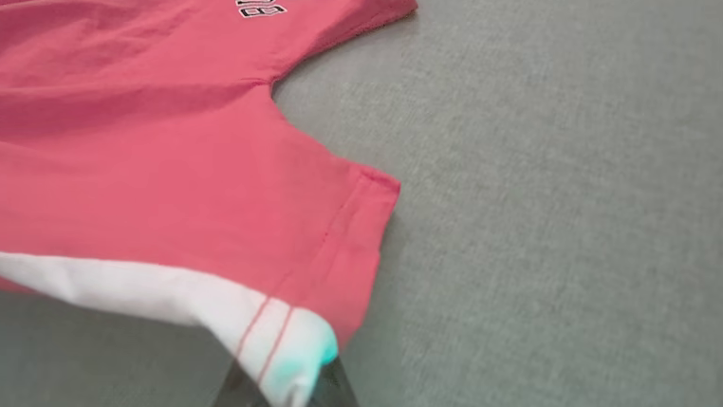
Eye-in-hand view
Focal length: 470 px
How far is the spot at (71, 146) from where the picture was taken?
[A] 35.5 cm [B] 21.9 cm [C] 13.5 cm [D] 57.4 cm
[B]
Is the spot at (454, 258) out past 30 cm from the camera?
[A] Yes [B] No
[B]
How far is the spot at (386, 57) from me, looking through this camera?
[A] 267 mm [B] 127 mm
[A]
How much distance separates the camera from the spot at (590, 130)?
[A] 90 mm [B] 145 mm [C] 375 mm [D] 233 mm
[D]
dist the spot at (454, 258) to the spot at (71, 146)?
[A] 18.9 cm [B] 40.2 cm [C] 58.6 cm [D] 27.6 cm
[A]
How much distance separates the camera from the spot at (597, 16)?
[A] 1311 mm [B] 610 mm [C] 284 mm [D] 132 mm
[C]
